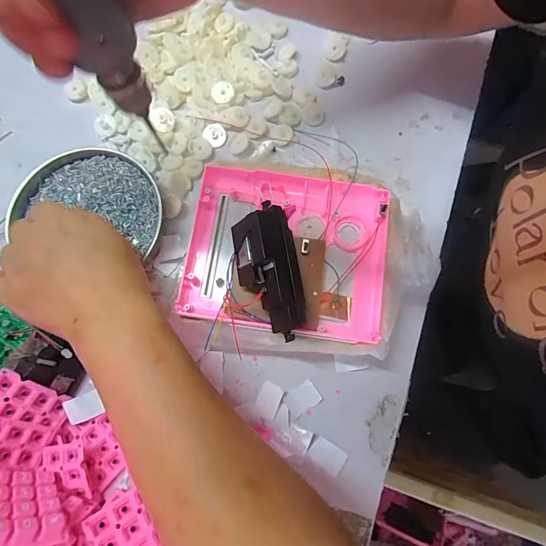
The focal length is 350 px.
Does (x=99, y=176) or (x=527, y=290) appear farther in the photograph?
(x=99, y=176)

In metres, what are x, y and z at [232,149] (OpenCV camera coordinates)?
(-0.041, -0.124, 0.349)

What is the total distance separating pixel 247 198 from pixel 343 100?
0.16m

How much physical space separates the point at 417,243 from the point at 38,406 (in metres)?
0.33

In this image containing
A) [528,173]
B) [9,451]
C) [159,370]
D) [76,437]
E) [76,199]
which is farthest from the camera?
[76,199]

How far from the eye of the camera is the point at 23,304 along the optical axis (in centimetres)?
23.4

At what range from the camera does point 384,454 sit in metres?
0.29

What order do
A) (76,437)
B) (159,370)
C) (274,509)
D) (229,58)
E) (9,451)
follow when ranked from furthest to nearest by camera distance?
1. (229,58)
2. (76,437)
3. (9,451)
4. (159,370)
5. (274,509)

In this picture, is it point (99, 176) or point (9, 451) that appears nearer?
point (9, 451)

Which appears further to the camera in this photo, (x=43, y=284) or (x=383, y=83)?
(x=383, y=83)

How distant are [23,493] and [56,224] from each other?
177 mm

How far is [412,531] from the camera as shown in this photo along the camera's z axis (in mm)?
713

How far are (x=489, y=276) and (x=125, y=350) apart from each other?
0.837 feet

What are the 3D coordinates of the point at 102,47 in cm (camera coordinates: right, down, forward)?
(-7.6, -10.0, 15.5)

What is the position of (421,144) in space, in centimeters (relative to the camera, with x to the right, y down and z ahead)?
(15.4, -13.3, 35.9)

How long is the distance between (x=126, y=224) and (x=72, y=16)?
0.20 meters

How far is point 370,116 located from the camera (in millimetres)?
365

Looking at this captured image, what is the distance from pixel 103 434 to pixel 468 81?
48.9 cm

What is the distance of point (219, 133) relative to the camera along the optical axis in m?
0.35

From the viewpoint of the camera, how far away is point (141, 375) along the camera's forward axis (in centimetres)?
19.5

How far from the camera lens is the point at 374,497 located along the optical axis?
28.7 centimetres

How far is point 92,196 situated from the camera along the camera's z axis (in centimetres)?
32.3

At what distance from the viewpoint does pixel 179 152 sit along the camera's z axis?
346mm
